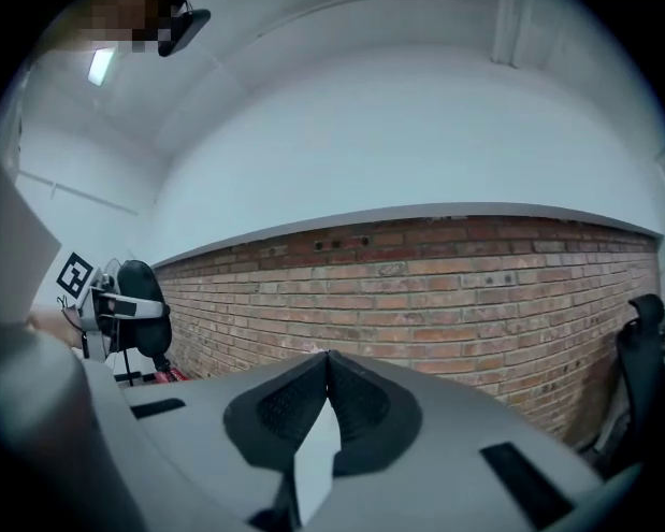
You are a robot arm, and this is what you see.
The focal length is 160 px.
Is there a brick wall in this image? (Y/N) Y.
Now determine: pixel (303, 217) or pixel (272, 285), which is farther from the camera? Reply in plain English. Pixel (272, 285) is deeper.
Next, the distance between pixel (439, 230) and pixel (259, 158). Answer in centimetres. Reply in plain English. Just about 90.3cm.
